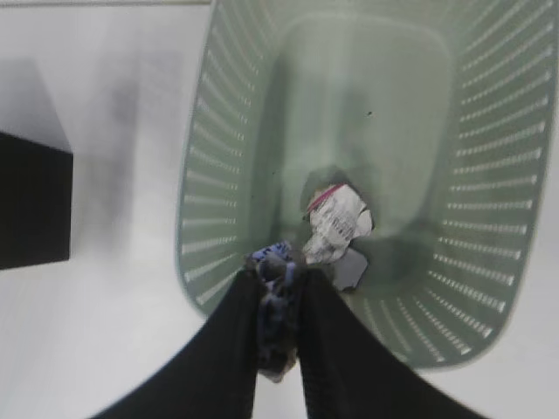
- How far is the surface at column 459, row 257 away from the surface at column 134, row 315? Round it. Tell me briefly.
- Just about 0.20 meters.
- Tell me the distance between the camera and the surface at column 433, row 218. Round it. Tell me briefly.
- Close to 0.27 meters.
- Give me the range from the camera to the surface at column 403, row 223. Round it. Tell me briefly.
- 0.27 meters.
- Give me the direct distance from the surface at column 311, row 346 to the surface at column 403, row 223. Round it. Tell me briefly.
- Roughly 0.19 meters.
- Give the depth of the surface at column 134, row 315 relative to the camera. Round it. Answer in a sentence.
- The surface at column 134, row 315 sits about 0.28 meters away.
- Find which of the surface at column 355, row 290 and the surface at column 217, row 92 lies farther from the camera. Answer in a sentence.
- The surface at column 355, row 290 is the more distant one.
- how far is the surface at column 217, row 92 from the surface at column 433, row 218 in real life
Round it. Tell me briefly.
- 0.15 meters
